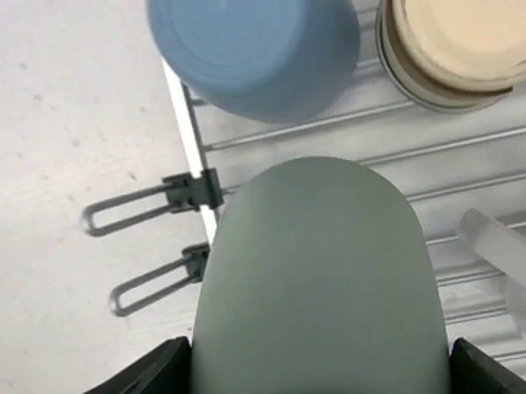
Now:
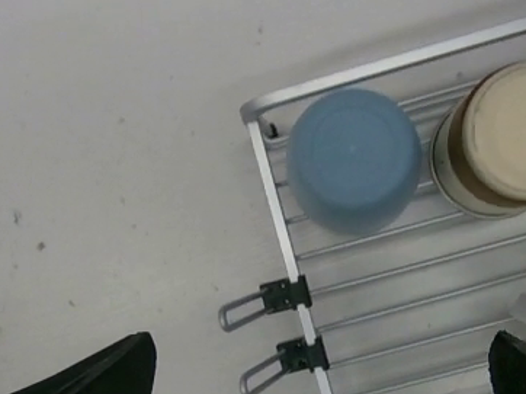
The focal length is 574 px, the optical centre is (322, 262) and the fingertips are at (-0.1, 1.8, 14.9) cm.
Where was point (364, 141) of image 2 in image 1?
out of view
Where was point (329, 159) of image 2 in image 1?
[191, 18]
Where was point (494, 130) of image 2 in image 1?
out of view
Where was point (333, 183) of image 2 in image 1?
[196, 54]
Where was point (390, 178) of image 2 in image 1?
[273, 48]
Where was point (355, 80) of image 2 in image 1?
out of view
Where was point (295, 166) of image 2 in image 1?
[153, 27]
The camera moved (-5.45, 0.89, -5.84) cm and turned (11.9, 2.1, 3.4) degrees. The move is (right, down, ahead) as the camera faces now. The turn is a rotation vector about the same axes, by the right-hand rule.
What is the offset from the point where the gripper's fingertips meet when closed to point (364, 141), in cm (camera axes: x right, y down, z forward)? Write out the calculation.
Same point in image 1: out of view, so can't triangulate
Depth by eye ~ 24.9 cm
Right of the camera = (x - centre x) * depth / focal length = (364 - 322) * 24.9 / 574 = 1.8 cm
Down from the camera = (y - centre y) * depth / focal length = (141 - 262) * 24.9 / 574 = -5.2 cm
Offset = (right, down, depth) - fingertips = (1.8, -5.2, 24.9) - (-0.1, 1.8, 14.9) = (1.9, -7.0, 10.0) cm
Between the fingers? no
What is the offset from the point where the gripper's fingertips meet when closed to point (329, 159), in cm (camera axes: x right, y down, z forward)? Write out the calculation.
Same point in image 1: (191, 18)
Lens distortion: small
With the camera's turn undone = (191, 18) rotated by (-11.9, -2.1, -3.4) degrees = (167, 156)
Disparity in x = 167 - 329 = -162 px
Pixels from centre = 167 - 322 = -155 px
Depth = (focal length * move right - pixels from centre * move ahead) / disparity = (574 * (-5.45) - (-155) * (-5.84)) / (-162) = (-3128.3 - 905.2) / (-162) = -4033.5 / (-162) = 24.9 cm
Right of the camera = (x - centre x) * depth / focal length = (329 - 322) * 24.9 / 574 = 0.3 cm
Down from the camera = (y - centre y) * depth / focal length = (159 - 262) * 24.9 / 574 = -4.5 cm
Offset = (right, down, depth) - fingertips = (0.3, -4.5, 24.9) - (-0.1, 1.8, 14.9) = (0.4, -6.3, 10.0) cm
Between the fingers? no
